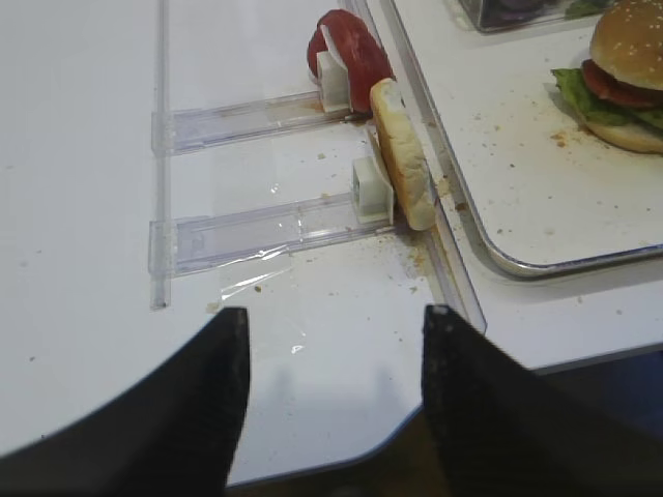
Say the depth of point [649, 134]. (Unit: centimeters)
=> 35.3
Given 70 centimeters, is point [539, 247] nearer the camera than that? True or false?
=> true
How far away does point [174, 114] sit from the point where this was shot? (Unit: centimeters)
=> 42.5
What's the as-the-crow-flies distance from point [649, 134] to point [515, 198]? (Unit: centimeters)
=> 10.3
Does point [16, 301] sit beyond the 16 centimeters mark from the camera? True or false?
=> true
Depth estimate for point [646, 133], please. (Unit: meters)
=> 0.353
